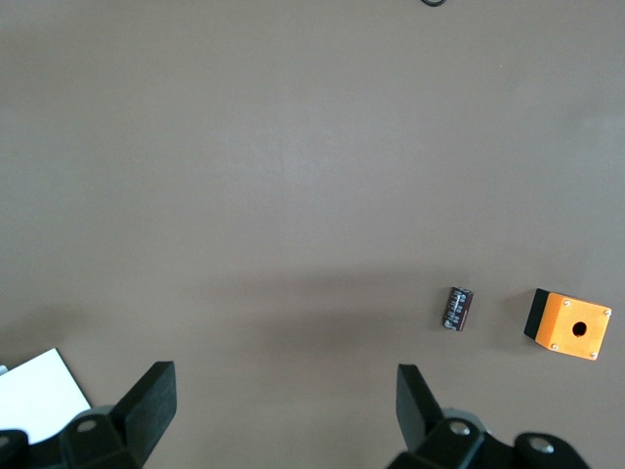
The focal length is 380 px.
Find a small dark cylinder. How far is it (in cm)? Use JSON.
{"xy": [457, 307], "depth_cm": 56.1}
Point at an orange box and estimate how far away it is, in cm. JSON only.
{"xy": [570, 327], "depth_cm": 53.0}
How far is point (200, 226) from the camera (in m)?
0.57
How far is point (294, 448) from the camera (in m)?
0.61
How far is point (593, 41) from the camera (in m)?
0.55
